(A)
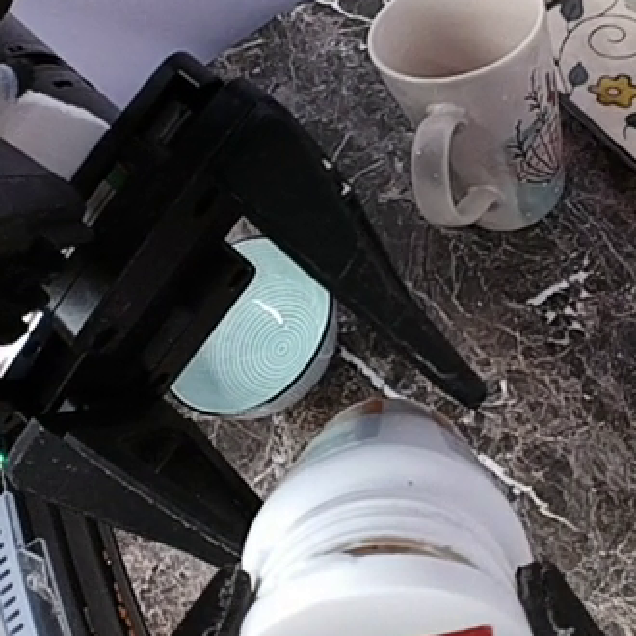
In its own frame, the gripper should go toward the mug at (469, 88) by 38 millimeters right and 33 millimeters up.
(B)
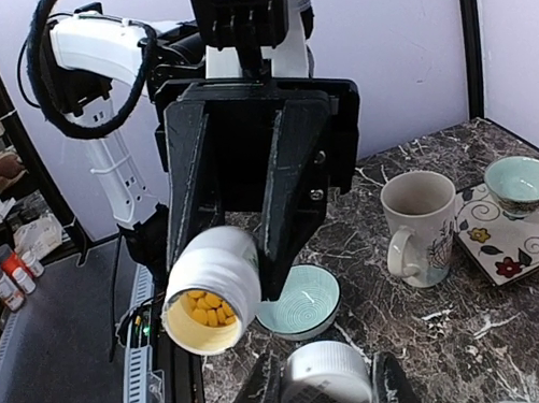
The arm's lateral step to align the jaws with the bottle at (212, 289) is 29 millimeters left.
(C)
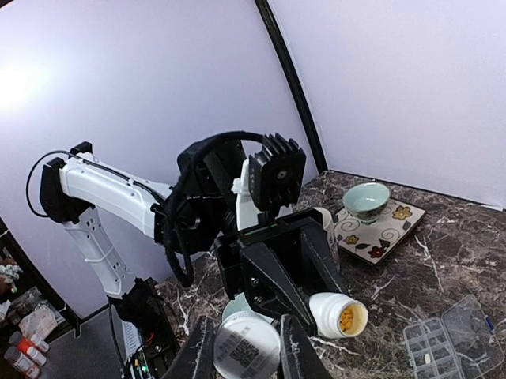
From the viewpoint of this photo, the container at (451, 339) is 289 millimeters away.
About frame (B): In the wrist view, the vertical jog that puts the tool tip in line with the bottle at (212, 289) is 24 millimeters up.
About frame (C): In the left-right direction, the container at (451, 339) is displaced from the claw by 316 millimeters right.
